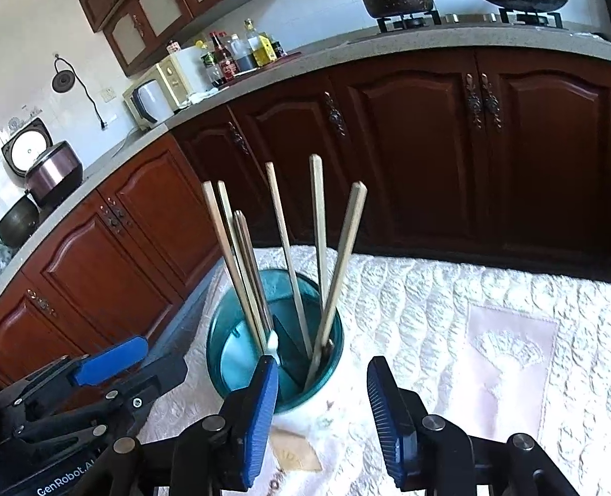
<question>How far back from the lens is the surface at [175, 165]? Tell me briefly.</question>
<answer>Roughly 116.7 cm from the viewpoint.</answer>
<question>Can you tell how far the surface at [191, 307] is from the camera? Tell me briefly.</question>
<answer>The depth is 128.6 cm.</answer>
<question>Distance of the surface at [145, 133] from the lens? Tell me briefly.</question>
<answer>About 112.6 cm.</answer>
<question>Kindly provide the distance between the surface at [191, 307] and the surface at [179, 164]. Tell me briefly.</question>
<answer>Straight line: 62.9 cm.</answer>
